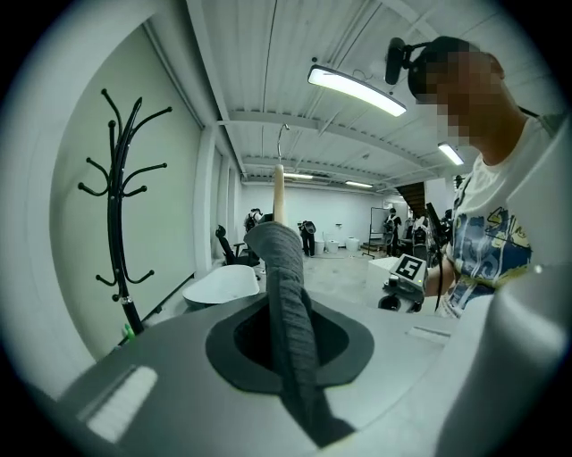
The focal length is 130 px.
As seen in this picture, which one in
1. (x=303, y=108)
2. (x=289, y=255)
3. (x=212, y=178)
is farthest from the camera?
(x=212, y=178)

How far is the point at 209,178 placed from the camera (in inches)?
64.31

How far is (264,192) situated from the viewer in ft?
14.06

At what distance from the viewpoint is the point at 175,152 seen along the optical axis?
39.69 inches

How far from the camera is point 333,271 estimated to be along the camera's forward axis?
3.01 meters

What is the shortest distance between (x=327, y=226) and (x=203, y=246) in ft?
13.60

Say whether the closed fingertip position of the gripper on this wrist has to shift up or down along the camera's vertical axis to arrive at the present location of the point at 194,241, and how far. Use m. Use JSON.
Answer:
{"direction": "down", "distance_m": 0.128}

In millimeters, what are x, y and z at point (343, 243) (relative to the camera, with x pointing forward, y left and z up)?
(4935, -2215, -609)

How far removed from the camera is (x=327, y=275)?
284.1 cm

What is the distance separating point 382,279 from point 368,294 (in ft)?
1.45

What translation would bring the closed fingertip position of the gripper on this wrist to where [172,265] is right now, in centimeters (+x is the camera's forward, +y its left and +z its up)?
(94.3, 111.4, -31.7)

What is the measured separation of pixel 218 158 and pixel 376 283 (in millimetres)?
3499

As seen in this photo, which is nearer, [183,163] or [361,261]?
[183,163]

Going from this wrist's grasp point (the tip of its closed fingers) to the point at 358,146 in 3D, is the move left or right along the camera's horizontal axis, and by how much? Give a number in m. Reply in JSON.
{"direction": "right", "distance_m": 1.549}

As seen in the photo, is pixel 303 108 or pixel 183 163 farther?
pixel 303 108

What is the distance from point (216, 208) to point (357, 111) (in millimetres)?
2901

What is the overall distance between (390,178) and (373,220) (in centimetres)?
150.2

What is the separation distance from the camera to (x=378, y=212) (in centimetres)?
396.2

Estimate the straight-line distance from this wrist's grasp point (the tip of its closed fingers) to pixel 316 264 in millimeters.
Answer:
3646

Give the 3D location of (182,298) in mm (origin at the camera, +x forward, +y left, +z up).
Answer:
(1033, 1006, -695)

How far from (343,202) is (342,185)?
647 millimetres

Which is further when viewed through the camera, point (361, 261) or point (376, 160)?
point (361, 261)

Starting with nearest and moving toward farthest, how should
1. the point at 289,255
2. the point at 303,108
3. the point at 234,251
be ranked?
1. the point at 289,255
2. the point at 303,108
3. the point at 234,251

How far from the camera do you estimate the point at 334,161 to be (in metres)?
3.27

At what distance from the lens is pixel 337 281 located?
2.52 metres

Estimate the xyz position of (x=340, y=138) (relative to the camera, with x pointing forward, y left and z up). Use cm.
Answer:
(224.8, -107.1, 173.7)

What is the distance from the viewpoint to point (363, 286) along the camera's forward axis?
224.3 cm
